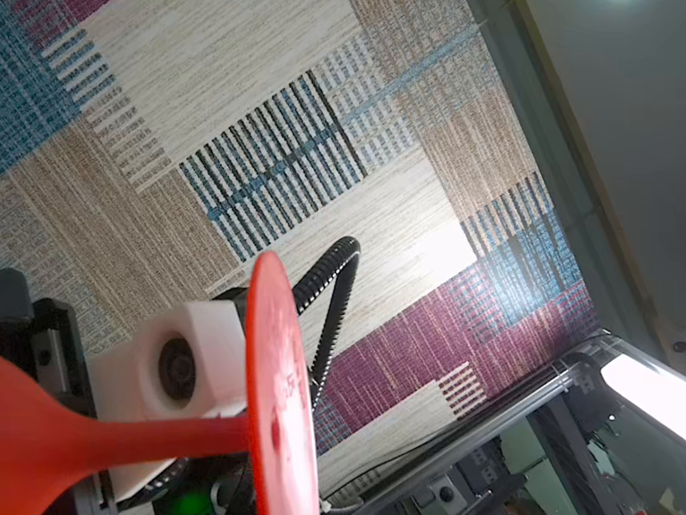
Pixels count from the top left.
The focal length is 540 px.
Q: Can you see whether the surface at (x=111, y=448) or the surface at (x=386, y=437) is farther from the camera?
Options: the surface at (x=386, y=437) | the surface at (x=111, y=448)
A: the surface at (x=386, y=437)
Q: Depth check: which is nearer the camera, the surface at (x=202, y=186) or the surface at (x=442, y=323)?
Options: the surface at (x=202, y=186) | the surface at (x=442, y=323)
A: the surface at (x=202, y=186)
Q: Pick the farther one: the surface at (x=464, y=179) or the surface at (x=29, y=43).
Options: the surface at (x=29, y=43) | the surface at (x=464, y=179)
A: the surface at (x=464, y=179)
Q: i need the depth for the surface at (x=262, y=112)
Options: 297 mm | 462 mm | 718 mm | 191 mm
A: 718 mm
